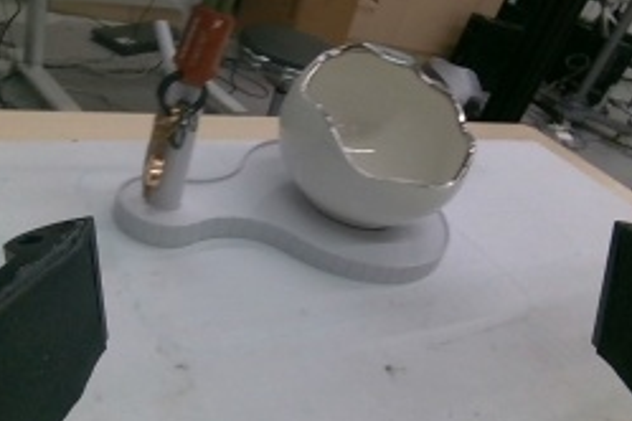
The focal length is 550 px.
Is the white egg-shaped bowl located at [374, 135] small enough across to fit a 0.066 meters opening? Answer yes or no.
no
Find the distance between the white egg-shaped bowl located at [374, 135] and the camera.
0.433 meters
